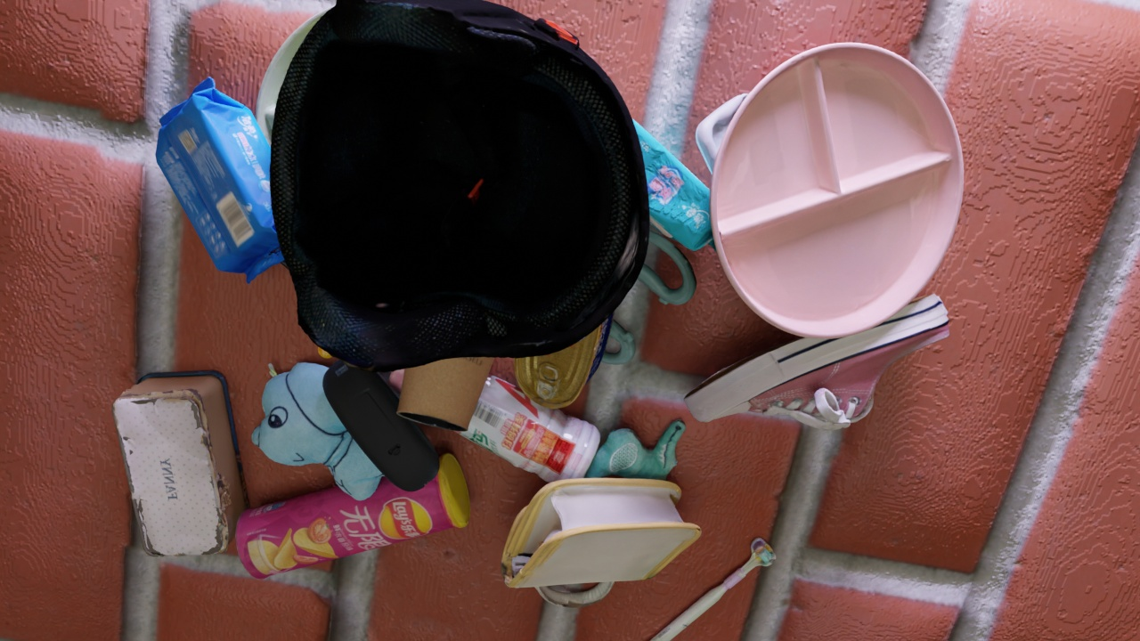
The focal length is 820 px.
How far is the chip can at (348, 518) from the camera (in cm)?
78.2
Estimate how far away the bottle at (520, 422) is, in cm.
75.4
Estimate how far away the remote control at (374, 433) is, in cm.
71.3
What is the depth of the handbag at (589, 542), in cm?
77.2
